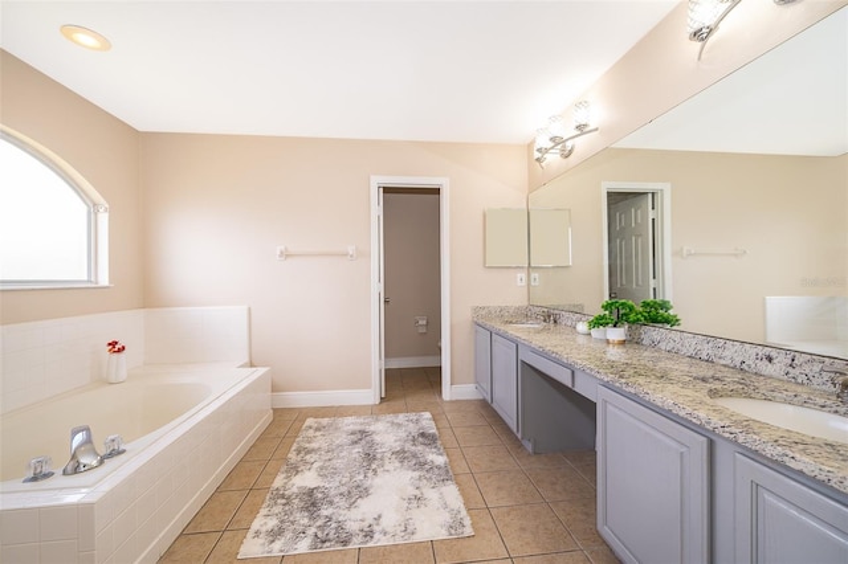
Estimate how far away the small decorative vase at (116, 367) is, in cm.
220.3
